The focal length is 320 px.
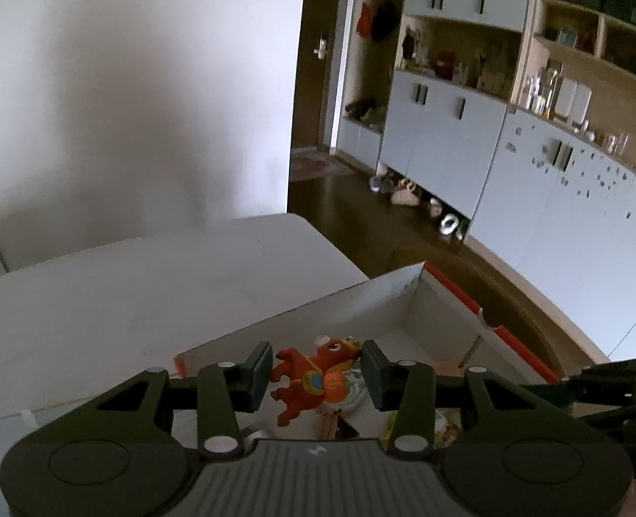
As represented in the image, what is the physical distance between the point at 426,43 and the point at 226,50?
68.83 inches

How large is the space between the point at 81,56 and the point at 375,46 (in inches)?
94.41

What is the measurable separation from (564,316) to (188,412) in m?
1.85

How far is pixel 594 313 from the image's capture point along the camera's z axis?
121.1 cm

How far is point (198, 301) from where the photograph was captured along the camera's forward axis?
394 millimetres

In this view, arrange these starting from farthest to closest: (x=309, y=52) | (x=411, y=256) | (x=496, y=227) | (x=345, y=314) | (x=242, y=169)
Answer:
(x=309, y=52)
(x=496, y=227)
(x=242, y=169)
(x=411, y=256)
(x=345, y=314)

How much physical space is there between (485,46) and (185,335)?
231.0cm

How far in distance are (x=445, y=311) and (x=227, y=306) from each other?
26.0 cm

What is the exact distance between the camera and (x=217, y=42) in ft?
2.75

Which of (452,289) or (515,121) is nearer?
(452,289)

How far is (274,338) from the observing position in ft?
0.88

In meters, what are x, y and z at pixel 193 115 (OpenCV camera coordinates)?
(-0.414, -0.480, 0.954)

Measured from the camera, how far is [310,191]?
7.506 feet

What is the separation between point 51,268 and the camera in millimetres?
397

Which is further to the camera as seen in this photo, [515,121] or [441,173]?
[441,173]

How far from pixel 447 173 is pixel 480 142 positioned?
1.070 ft

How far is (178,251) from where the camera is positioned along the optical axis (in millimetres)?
467

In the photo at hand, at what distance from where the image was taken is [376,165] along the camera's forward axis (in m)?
2.48

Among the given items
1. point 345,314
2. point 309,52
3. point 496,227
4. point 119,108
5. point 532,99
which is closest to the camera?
point 345,314

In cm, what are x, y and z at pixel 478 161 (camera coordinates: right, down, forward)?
(92.6, -57.3, 166.2)

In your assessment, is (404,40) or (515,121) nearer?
(515,121)

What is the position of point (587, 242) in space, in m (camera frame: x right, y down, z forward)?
(1.332, -0.098, 1.194)

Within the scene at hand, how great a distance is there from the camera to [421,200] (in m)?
2.21
